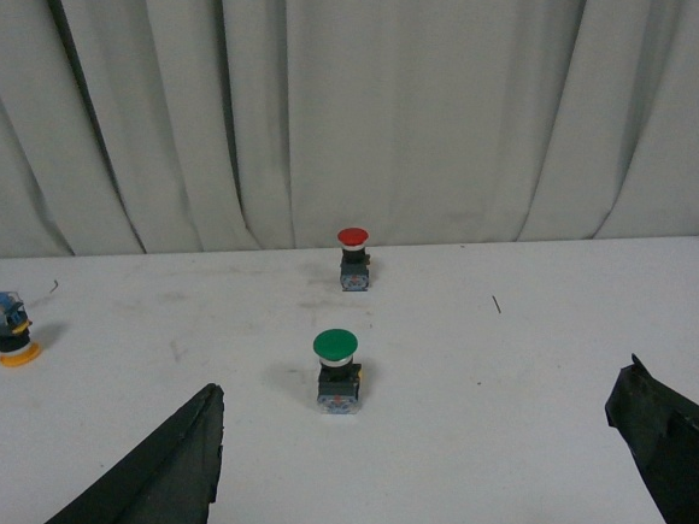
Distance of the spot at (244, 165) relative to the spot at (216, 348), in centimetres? My estimate is 24.3 centimetres.
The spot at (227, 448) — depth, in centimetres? Around 40.2 centimetres.
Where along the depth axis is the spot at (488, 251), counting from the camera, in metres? That's 0.688 metres.
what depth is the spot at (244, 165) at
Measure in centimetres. 62.8 centimetres.
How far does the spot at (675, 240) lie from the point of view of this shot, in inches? It's about 27.5 inches away.
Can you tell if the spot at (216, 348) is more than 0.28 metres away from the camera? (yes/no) yes
